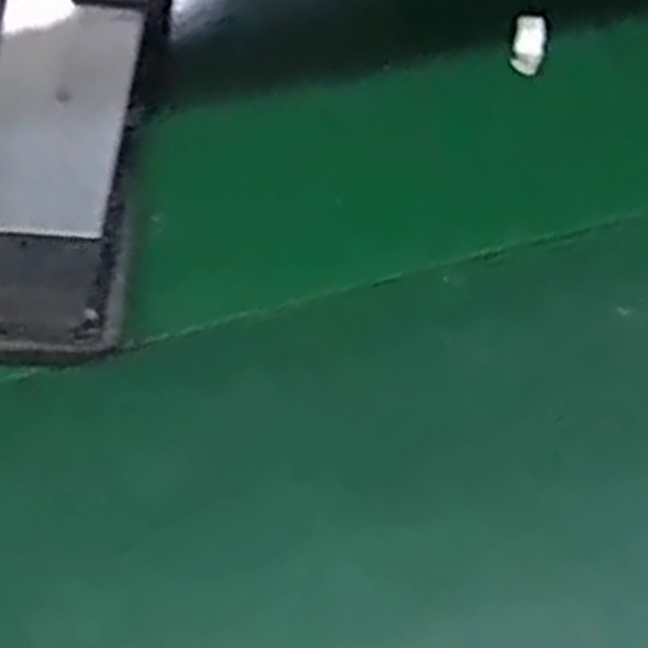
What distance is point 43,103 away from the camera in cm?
51.8

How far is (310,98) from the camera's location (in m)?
0.553

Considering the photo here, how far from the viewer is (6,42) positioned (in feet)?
1.758

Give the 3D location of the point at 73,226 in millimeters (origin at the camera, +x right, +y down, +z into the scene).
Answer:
(-94, -37, 477)

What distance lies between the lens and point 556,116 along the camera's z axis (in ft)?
1.798

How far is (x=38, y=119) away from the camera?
51.0 centimetres

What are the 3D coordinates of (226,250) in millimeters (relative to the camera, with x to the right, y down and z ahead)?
(-38, -29, 500)

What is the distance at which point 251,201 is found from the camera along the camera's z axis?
51.5 centimetres

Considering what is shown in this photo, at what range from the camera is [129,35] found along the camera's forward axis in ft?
1.777

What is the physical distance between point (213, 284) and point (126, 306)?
38 millimetres

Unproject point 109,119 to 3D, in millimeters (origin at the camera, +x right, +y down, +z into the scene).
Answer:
(-85, -82, 508)

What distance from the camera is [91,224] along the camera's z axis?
47.8cm

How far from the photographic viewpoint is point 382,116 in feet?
1.811
